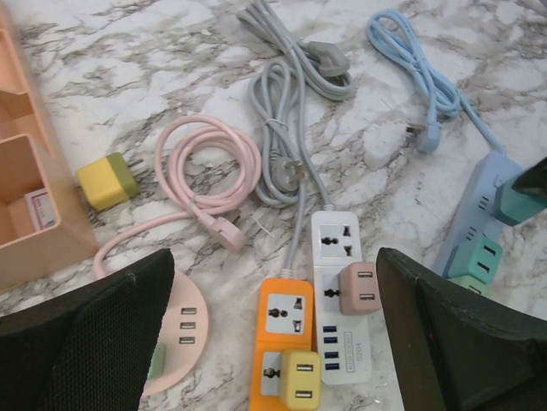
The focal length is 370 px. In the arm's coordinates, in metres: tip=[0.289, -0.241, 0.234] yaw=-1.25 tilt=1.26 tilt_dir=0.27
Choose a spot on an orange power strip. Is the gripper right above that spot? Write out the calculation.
Orange power strip: pixel (285, 312)
Spot straight below the gripper: (246, 314)
Gap right in the image ≈ 0.033 m
Gap up in the image ≈ 0.000 m
Image right, in the arm's axes = (cos(yaw), sin(yaw)) = (cos(-1.25), sin(-1.25)) = (0.315, -0.949)
Image up, in the arm's axes = (-sin(yaw), cos(yaw)) = (0.949, 0.315)
Move = gap right × image right + gap up × image up = 0.033 × (0.315, -0.949) + 0.000 × (0.949, 0.315) = (0.010, -0.031) m
Target = tip + move = (0.289, -0.241) + (0.010, -0.031) = (0.299, -0.272) m
Length of the move = √(0.010² + (-0.031)²) = 0.033 m
Lined up (within 0.02 m)? 0.033 ≥ 0.02, so no
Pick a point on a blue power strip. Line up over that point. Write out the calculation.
Blue power strip: pixel (474, 222)
Spot straight below the gripper: (246, 314)
Gap right in the image ≈ 0.236 m
Gap up in the image ≈ 0.094 m
Image right, in the arm's axes = (cos(yaw), sin(yaw)) = (cos(-1.25), sin(-1.25)) = (0.315, -0.949)
Image up, in the arm's axes = (-sin(yaw), cos(yaw)) = (0.949, 0.315)
Move = gap right × image right + gap up × image up = 0.236 × (0.315, -0.949) + 0.094 × (0.949, 0.315) = (0.164, -0.194) m
Target = tip + move = (0.289, -0.241) + (0.164, -0.194) = (0.453, -0.435) m
Length of the move = √(0.164² + (-0.194)²) = 0.254 m
Lined up before moving (within 0.02 m)? 0.254 ≥ 0.02, so no
